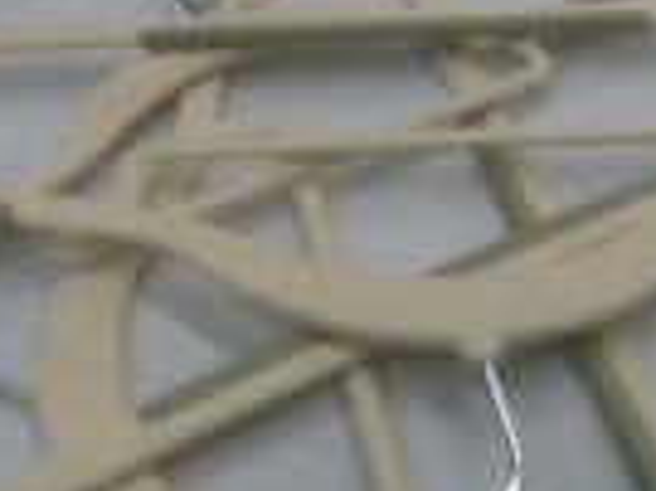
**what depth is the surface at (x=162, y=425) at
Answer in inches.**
In camera coordinates, the surface at (x=162, y=425) has a depth of 8.7 in.

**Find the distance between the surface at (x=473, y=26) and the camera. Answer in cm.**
The distance between the lens and the surface at (x=473, y=26) is 31.9 cm.

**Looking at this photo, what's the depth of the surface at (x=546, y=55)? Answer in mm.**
From the lens, the surface at (x=546, y=55) is about 317 mm away.

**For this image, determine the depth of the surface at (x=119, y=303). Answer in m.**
The surface at (x=119, y=303) lies at roughly 0.246 m from the camera.

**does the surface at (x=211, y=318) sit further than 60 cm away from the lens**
No

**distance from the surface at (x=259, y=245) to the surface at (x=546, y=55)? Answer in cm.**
Straight-line distance, the surface at (x=259, y=245) to the surface at (x=546, y=55): 11.7 cm.

